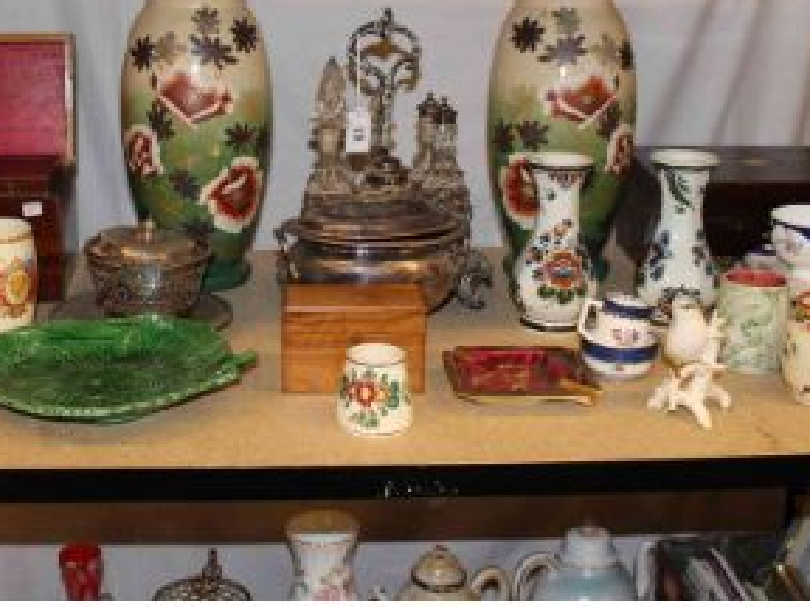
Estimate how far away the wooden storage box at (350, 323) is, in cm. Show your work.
Endpoints: (280, 338), (427, 338)
Physical span ≈ 11.7 cm
Span in the image = 427 - 280 = 147 px
Focal length ≈ 1350 px
Depth = focal length · physical span / span in the image = 1350 · 11.7 / 147 = 107.4 cm
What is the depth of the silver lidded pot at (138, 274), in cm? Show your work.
Endpoints: (85, 263), (208, 263)
Physical span ≈ 10.7 cm
Span in the image = 208 - 85 = 123 px
Depth = focal length · physical span / span in the image = 1350 · 10.7 / 123 = 117.4 cm
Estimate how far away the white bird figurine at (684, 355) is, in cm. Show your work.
Endpoints: (690, 297), (662, 412)
Physical span ≈ 9.3 cm
Span in the image = √((690 - 662)² + (412 - 297)²) = 118 px
Depth = focal length · physical span / span in the image = 1350 · 9.3 / 118 = 106.4 cm
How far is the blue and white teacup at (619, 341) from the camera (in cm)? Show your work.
Endpoints: (618, 293), (618, 381)
Physical span ≈ 7.2 cm
Span in the image = 381 - 293 = 88 px
Depth = focal length · physical span / span in the image = 1350 · 7.2 / 88 = 110.5 cm
